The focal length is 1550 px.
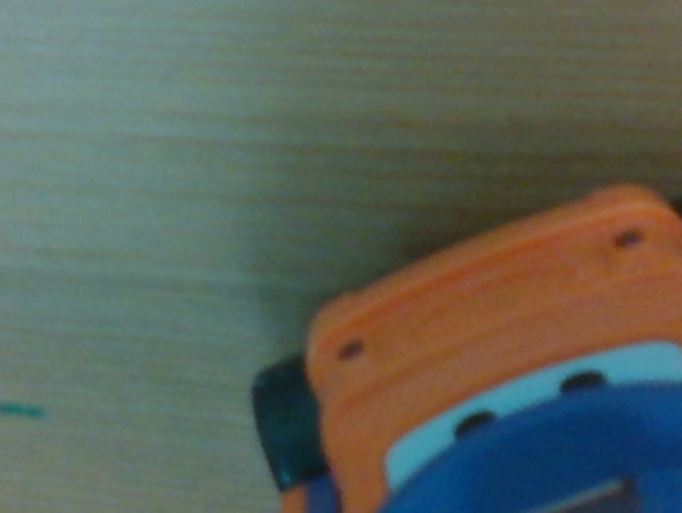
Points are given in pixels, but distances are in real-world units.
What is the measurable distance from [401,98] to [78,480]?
57mm

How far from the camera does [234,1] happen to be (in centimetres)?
15.3

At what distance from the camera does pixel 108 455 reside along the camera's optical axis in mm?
172

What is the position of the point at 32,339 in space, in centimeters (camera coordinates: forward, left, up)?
(16.8, 3.3, -0.9)

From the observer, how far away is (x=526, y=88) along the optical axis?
15.4cm

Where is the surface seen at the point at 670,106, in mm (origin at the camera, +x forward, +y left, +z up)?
(154, -32, 15)

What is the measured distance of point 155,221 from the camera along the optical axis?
0.530ft

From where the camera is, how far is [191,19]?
154 millimetres

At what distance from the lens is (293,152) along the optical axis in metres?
0.158

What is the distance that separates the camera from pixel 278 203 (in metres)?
0.160

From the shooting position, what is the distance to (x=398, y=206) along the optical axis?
159mm

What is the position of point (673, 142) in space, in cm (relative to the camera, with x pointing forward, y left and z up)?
(15.4, -3.2, 1.1)

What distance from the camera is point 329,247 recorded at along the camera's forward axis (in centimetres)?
16.2

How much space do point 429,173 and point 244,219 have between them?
0.020 meters
